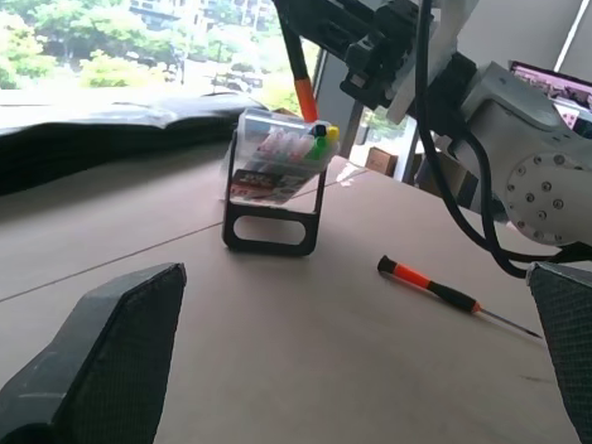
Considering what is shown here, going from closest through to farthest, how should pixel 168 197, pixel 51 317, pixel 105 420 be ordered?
pixel 105 420, pixel 51 317, pixel 168 197

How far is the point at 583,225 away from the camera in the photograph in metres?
0.27

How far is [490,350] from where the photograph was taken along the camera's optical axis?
344 mm

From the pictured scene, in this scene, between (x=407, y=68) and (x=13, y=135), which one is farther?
(x=13, y=135)

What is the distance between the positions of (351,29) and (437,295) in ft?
0.70

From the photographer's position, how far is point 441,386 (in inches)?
11.71

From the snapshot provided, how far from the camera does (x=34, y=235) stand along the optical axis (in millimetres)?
343

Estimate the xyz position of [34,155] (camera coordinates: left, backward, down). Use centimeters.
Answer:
(20.1, -39.3, -5.1)

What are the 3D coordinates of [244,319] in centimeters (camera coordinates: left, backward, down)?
(3.2, -31.6, 6.2)

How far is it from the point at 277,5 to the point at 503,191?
0.18m

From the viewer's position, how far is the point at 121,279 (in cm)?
8.7

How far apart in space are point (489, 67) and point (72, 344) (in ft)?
0.96

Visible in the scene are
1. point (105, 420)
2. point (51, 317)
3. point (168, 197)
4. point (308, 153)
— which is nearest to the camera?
point (105, 420)

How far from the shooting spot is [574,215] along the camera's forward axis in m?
0.27

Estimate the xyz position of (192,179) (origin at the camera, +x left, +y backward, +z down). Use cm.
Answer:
(10.0, -49.3, -4.1)

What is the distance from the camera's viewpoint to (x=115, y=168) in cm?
47.2

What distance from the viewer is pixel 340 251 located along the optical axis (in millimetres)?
434

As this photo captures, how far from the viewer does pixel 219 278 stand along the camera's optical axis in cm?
35.3

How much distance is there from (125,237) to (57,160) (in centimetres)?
10.5

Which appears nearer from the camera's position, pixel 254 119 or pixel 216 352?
pixel 216 352

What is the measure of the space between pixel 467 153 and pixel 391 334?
12.9cm

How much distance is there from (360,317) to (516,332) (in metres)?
0.13

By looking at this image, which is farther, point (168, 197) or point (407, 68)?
point (168, 197)
